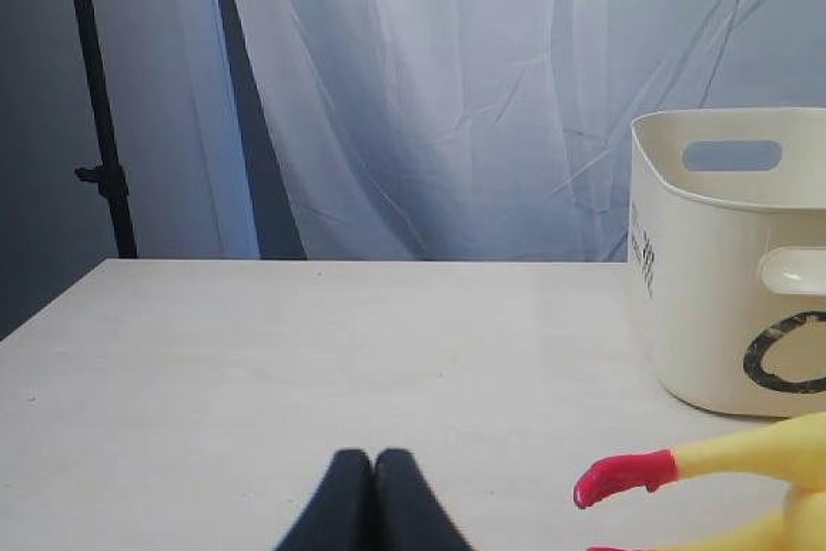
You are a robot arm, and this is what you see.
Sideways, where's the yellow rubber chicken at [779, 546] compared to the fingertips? 18.2 cm right, approximately.
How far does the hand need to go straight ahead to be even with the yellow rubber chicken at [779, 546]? That'd be 15.9 cm.
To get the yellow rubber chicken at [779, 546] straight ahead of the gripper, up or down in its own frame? The gripper should go down.
